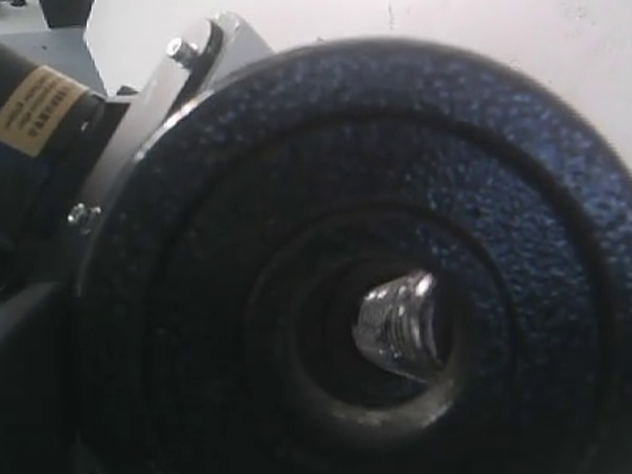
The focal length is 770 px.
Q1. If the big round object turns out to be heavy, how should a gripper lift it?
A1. Grip it firmly and lift slowly

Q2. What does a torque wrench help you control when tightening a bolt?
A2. How tightly it is turned

Q3. Can you tell if the plate seen at (x=546, y=229) is closer to the camera than the spot at (x=541, y=21)?
A3. Yes

Q4. Pick the farther one: the spot at (x=342, y=249) or the spot at (x=490, y=35).
A4. The spot at (x=490, y=35)

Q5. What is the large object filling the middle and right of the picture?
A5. It is a dark, round disc with a textured finish and a hole in it, like a weight plate.

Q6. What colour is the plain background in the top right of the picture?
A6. White or pale grey

